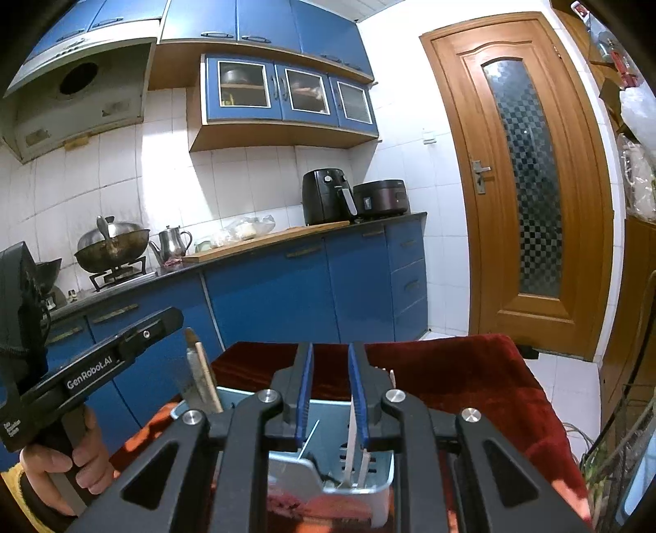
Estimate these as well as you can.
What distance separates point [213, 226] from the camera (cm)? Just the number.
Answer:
111.7
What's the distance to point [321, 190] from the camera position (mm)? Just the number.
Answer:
1145
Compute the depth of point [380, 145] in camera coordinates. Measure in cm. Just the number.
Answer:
142.9
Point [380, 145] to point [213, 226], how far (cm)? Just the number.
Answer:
113.1
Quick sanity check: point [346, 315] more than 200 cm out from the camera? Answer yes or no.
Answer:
no
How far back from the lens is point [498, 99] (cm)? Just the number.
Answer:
79.1
